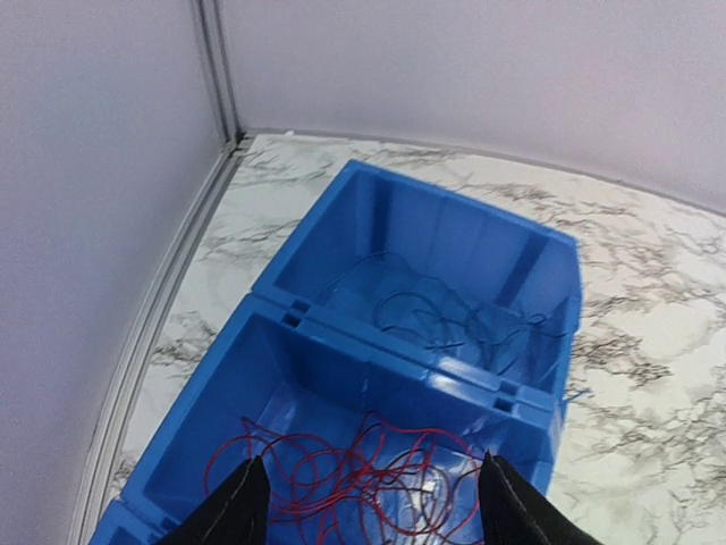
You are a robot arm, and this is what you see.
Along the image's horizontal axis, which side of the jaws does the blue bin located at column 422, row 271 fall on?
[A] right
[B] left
A

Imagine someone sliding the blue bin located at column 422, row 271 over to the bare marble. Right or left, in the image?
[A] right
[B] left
A

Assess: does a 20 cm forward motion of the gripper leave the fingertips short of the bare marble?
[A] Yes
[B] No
B

